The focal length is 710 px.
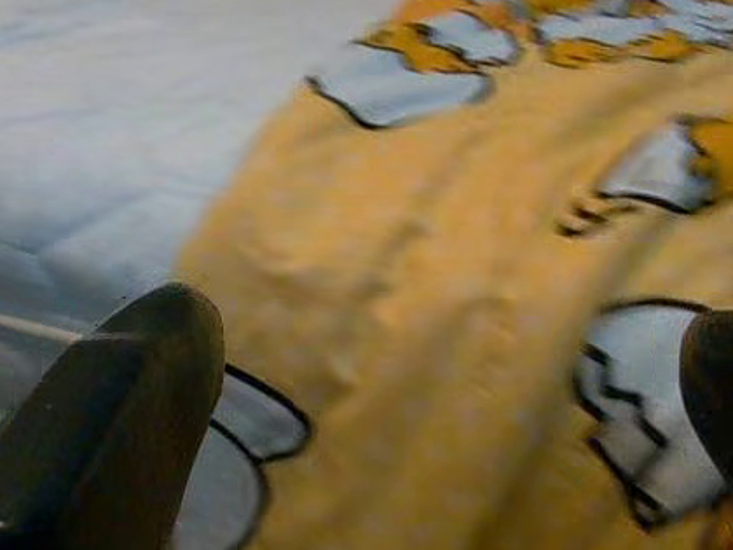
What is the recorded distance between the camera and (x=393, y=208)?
395 millimetres

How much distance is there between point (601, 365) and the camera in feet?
1.112

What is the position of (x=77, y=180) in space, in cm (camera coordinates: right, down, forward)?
(-18.3, -6.0, 46.1)

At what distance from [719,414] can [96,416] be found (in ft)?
0.250

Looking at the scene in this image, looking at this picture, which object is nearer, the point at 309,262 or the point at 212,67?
the point at 309,262

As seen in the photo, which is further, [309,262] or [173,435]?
[309,262]

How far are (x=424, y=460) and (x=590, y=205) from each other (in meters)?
0.158

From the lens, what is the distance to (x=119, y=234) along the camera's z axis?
1.422ft

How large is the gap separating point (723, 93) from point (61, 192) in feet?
1.522

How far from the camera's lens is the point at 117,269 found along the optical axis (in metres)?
0.425

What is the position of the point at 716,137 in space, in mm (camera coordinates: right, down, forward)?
(214, -84, 419)

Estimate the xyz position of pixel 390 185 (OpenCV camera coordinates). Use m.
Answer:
(0.014, -0.051, 0.408)

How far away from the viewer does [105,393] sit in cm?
7.0

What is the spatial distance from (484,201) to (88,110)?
31.3 centimetres

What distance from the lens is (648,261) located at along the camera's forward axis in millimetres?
347

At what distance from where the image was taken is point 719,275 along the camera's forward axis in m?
0.347

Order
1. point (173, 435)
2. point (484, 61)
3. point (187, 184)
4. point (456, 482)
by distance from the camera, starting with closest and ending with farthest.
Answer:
point (173, 435) → point (456, 482) → point (187, 184) → point (484, 61)

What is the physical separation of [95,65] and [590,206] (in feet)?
1.430

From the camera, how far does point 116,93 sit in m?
0.552

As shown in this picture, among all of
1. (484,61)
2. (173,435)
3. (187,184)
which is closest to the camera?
(173,435)

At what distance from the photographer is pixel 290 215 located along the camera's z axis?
0.404 m

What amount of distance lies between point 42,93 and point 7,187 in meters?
0.123

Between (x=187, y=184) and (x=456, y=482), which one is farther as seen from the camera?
(x=187, y=184)
